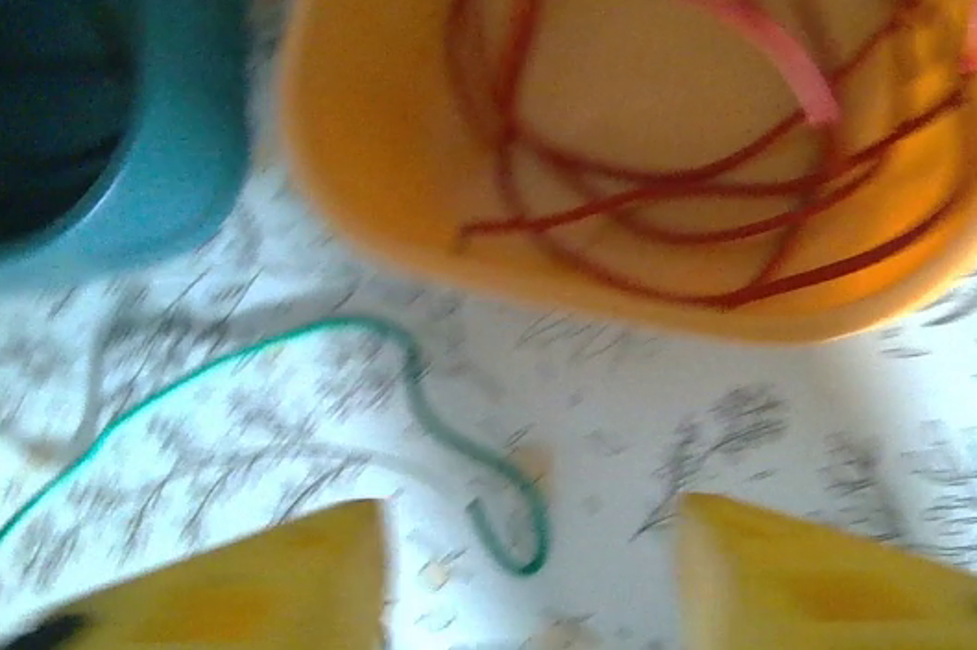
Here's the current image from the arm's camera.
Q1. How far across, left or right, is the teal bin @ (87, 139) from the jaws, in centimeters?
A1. I'd say 16.2 cm left.

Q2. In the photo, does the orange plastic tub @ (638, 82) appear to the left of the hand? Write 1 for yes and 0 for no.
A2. 0

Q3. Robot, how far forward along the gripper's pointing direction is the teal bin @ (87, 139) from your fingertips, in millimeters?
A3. Looks like 192 mm.

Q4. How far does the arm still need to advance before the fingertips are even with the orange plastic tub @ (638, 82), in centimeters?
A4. Close to 14.9 cm.

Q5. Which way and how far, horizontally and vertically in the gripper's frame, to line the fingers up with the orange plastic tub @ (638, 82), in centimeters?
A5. You'd move 3.5 cm right and 2.8 cm up.

